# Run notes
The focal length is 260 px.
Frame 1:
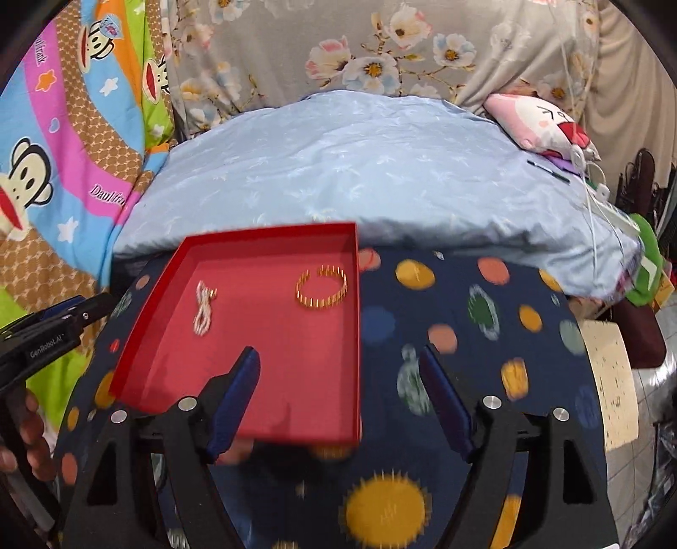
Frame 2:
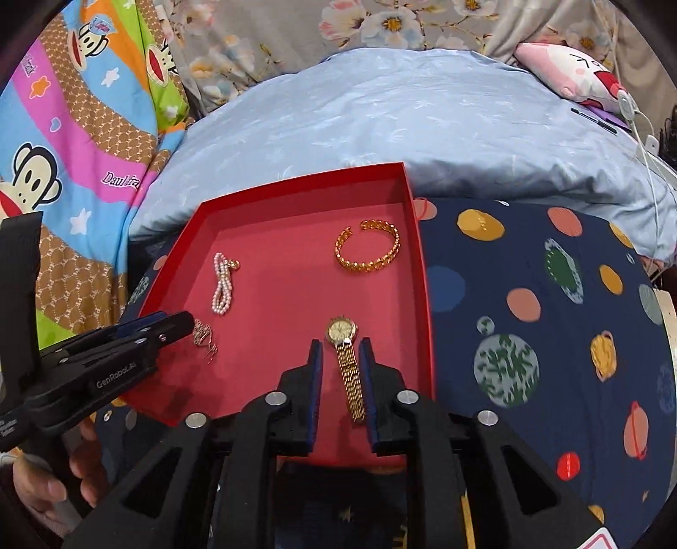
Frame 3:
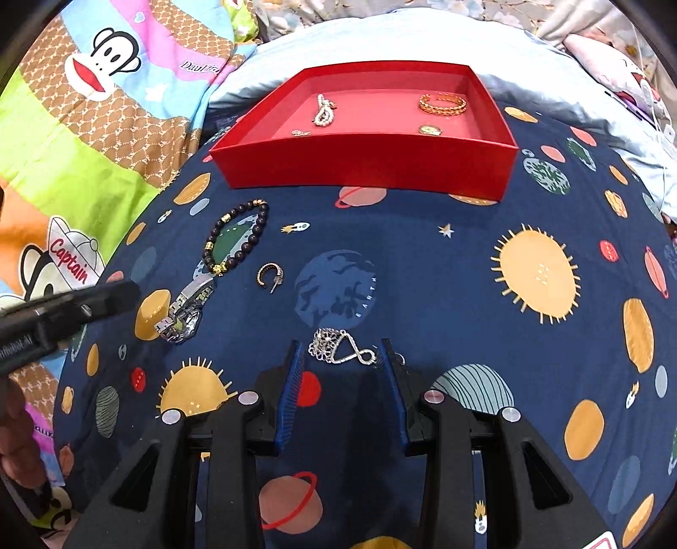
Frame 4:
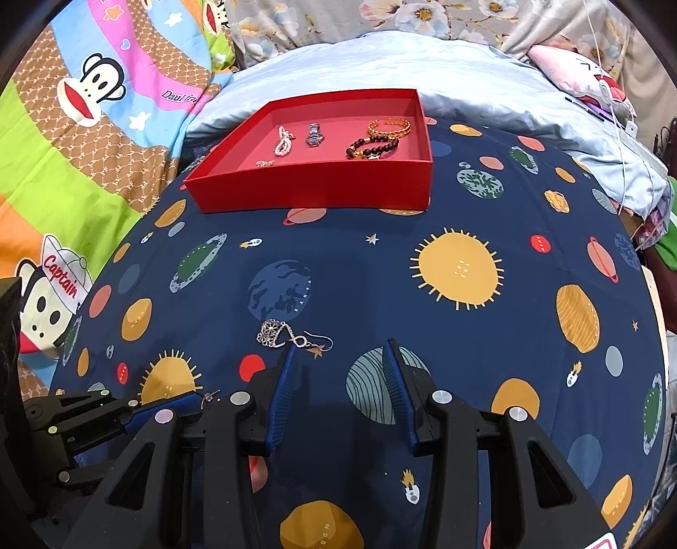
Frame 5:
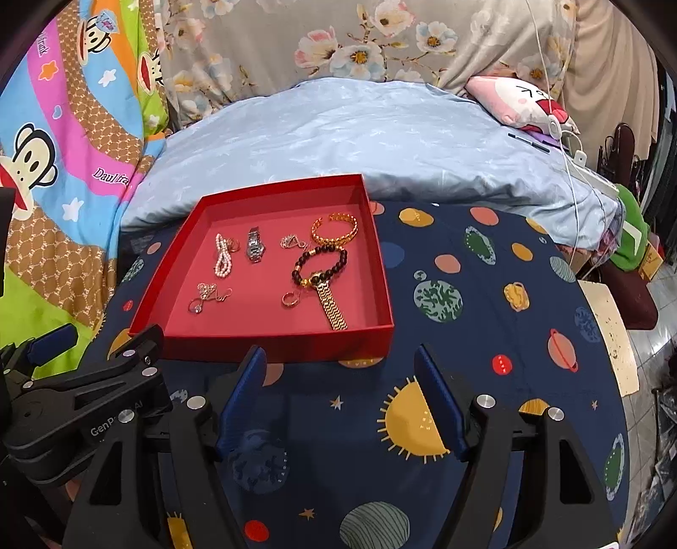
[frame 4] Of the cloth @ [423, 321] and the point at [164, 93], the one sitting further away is the point at [164, 93].
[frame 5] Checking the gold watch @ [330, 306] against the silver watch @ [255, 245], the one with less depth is the gold watch.
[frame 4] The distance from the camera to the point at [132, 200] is 35 cm.
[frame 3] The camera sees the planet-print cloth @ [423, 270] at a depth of 15 cm.
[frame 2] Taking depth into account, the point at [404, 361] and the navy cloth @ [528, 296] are 11 cm apart.
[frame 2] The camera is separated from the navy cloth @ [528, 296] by 17 cm.
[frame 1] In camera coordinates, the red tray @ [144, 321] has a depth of 23 cm.
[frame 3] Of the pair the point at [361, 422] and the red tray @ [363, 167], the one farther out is the red tray @ [363, 167].
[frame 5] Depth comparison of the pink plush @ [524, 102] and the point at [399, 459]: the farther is the pink plush @ [524, 102].
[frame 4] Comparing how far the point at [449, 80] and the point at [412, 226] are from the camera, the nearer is the point at [412, 226].
